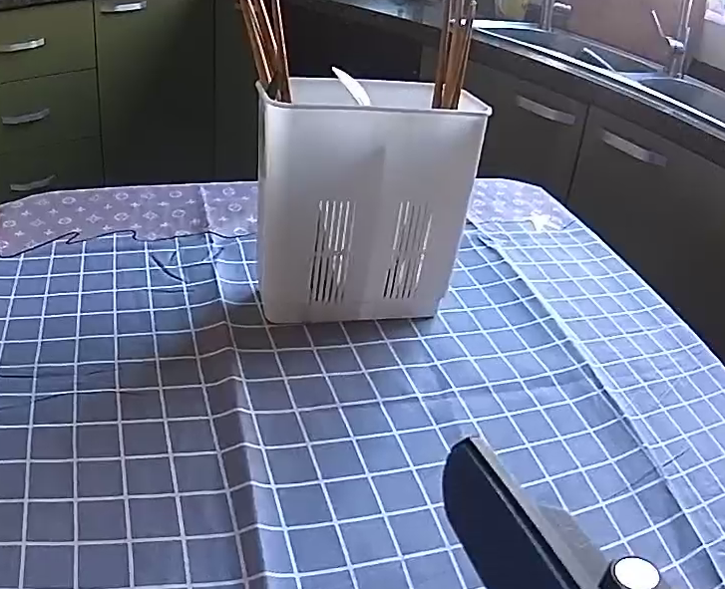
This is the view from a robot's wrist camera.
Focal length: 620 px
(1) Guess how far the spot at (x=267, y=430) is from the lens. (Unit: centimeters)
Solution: 34.7 cm
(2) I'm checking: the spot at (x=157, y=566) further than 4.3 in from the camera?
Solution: yes
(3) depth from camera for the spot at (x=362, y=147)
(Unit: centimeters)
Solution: 36.4 cm
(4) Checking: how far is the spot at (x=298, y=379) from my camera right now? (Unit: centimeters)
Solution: 38.6 cm
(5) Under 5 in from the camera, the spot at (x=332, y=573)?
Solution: no
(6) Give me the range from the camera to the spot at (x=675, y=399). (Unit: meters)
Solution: 0.424 m
